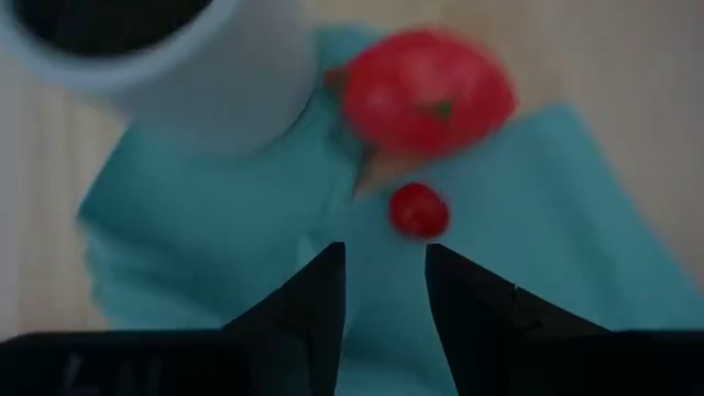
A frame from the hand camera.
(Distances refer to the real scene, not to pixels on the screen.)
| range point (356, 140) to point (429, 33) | 5.3 cm. |
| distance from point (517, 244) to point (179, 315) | 14.1 cm. |
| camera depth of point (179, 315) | 13.9 cm. |
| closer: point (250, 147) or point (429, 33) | Point (429, 33). |
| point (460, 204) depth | 15.6 cm. |
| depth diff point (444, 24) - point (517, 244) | 2.5 cm. |
